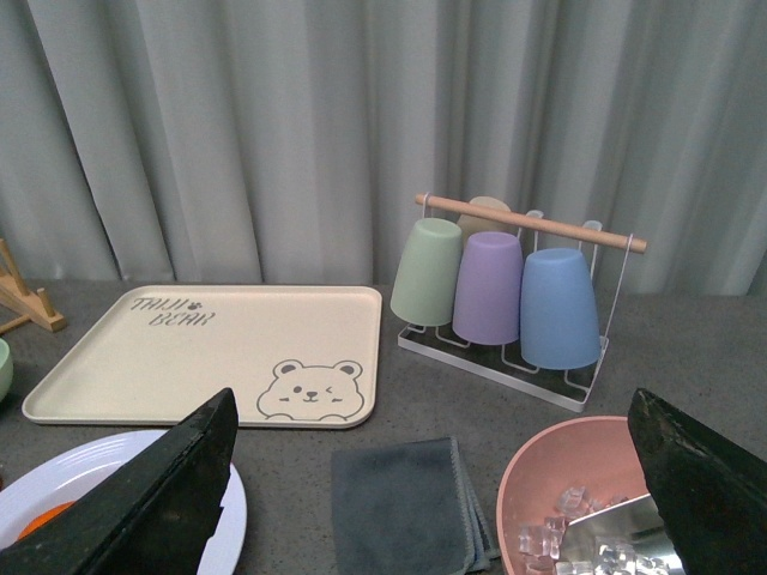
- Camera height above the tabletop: 37.0 cm
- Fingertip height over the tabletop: 29.9 cm
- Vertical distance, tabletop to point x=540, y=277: 14.9 cm
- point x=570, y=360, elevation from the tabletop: 7.6 cm
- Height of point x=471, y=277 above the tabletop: 13.0 cm
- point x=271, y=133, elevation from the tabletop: 23.4 cm
